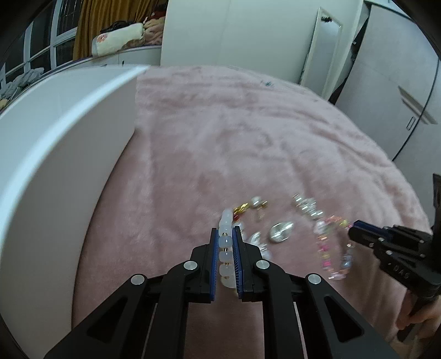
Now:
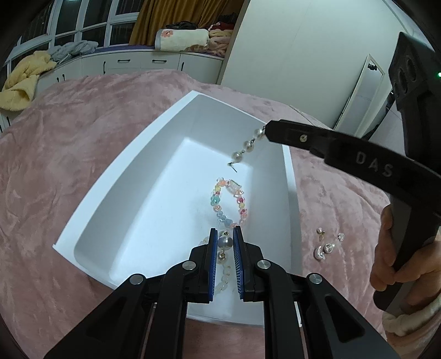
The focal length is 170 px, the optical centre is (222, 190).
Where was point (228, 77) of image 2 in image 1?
[165, 61]
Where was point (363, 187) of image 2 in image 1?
[338, 132]
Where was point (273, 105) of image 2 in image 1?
[204, 69]
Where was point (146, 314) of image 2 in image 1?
on the gripper
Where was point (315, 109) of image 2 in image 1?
[272, 73]
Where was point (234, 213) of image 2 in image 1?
hidden
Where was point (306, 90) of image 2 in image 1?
[255, 55]
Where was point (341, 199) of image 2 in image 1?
[304, 148]
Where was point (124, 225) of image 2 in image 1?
out of view
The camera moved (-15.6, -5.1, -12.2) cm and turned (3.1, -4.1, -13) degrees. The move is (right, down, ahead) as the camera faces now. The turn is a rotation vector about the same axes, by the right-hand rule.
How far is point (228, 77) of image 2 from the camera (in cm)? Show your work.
In image 1: (165, 61)
Lens distortion: too large to triangulate
Depth ≈ 101.1 cm
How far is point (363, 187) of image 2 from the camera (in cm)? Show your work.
In image 1: (338, 132)
Lens distortion: too large to triangulate
Depth ≈ 48.2 cm
